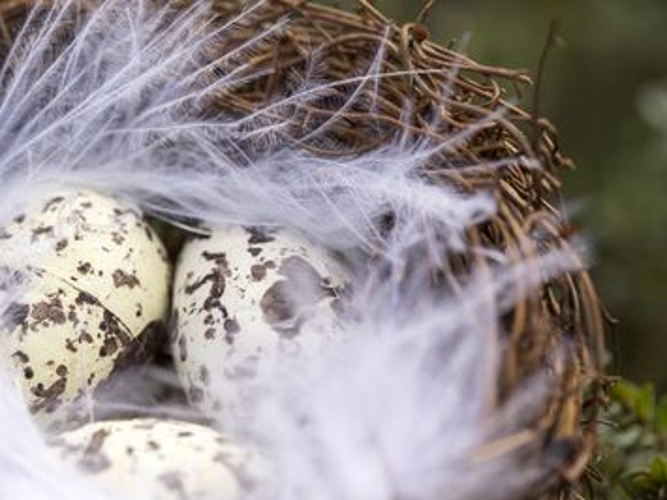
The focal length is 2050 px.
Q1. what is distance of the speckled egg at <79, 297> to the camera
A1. 26.8 centimeters.

